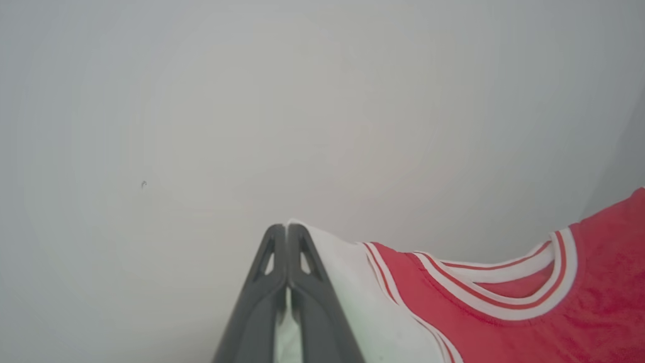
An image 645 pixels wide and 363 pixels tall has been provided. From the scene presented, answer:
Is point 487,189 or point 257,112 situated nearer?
point 257,112

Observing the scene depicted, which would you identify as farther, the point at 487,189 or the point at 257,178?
the point at 487,189

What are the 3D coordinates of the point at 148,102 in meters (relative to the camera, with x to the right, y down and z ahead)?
(-0.176, -0.081, 0.297)

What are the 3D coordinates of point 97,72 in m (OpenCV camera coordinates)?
(-0.226, -0.110, 0.286)

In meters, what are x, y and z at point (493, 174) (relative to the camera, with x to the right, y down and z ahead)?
(0.265, -0.011, 0.506)

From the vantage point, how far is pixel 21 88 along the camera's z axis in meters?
0.27

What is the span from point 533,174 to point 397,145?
0.30 m

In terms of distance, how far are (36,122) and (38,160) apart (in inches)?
1.58

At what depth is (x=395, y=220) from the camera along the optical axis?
1.491 feet

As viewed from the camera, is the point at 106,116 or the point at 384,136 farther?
the point at 384,136

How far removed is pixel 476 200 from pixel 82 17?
54.6 centimetres

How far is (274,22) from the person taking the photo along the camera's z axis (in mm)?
330

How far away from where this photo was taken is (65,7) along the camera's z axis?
258mm

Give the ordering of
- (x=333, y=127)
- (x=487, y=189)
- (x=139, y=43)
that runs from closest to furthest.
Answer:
(x=139, y=43) → (x=333, y=127) → (x=487, y=189)

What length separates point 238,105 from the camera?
0.31 meters

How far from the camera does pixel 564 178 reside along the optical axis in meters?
0.56

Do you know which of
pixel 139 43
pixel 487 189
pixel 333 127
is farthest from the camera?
pixel 487 189

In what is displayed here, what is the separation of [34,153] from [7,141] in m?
0.03

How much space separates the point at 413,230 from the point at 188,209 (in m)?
0.32

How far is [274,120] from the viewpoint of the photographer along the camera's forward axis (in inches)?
13.00

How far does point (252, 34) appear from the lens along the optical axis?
12.74 inches

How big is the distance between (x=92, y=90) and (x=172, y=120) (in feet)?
0.28

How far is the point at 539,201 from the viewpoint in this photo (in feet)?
1.80
